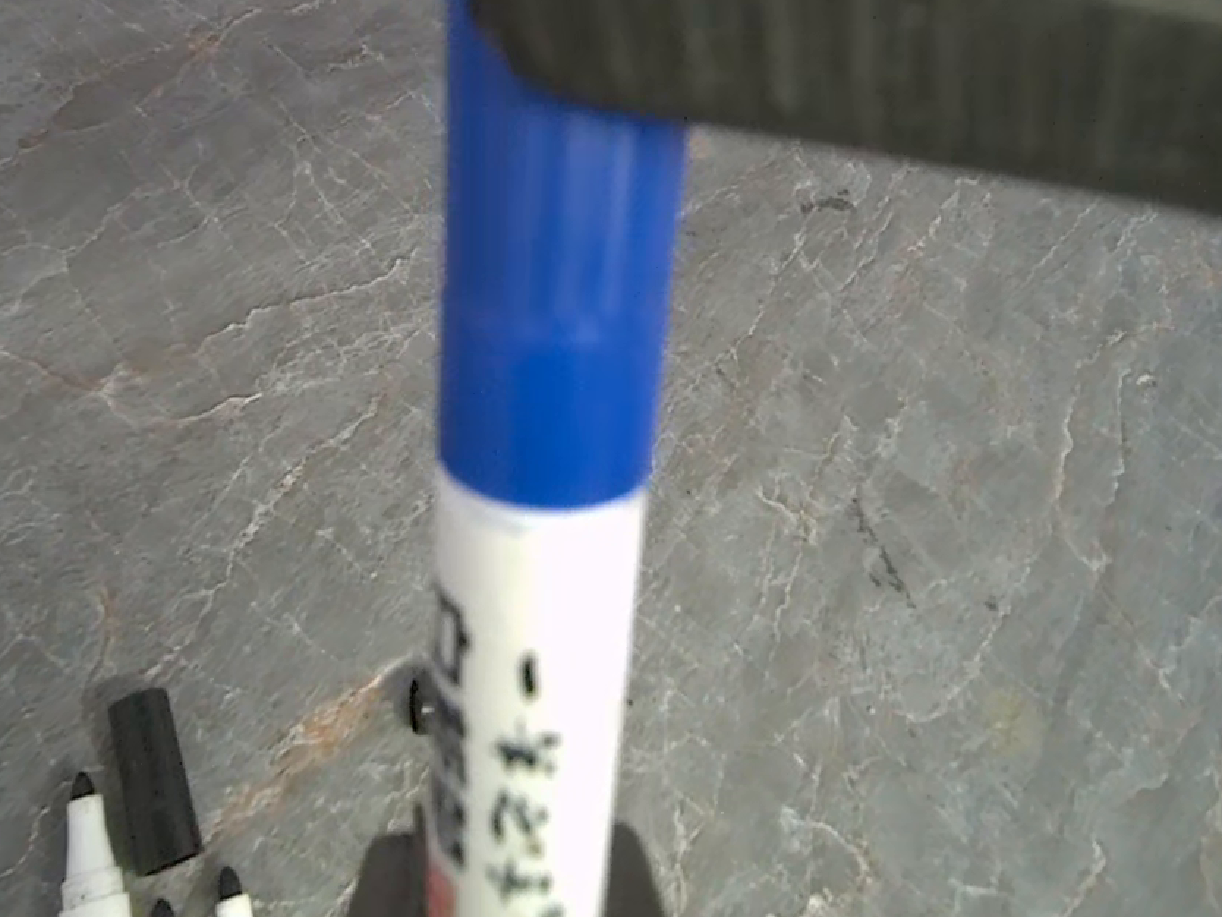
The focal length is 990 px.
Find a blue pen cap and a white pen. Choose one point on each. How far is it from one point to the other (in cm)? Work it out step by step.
Blue pen cap: at (561, 176), depth: about 4.9 cm
White pen: at (82, 908), depth: about 19.9 cm
Gap across the image: about 14.3 cm
Depth gap = 19.9 - 4.9 = 15.0 cm
Straight-line distance = sqrt(gap across the image^2 + depth gap^2) = sqrt(14.3^2 + 15.0^2) = 20.7 cm
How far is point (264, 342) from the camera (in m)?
0.286
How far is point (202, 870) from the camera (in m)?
0.219
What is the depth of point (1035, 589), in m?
0.325
